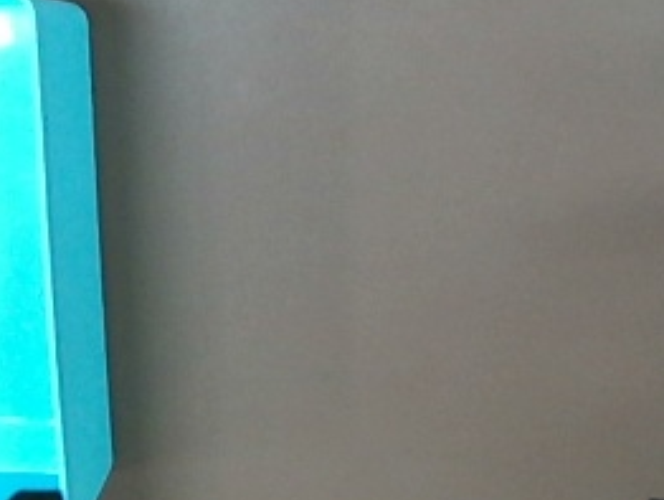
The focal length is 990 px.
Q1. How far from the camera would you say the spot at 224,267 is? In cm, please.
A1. 61.8 centimetres

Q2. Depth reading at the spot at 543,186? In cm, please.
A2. 58.3 centimetres

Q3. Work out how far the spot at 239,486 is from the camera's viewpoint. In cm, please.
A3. 65.6 centimetres

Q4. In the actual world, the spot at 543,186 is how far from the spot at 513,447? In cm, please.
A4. 17.1 centimetres

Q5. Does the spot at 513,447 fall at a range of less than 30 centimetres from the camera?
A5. no

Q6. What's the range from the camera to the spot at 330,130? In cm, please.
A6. 58.8 centimetres

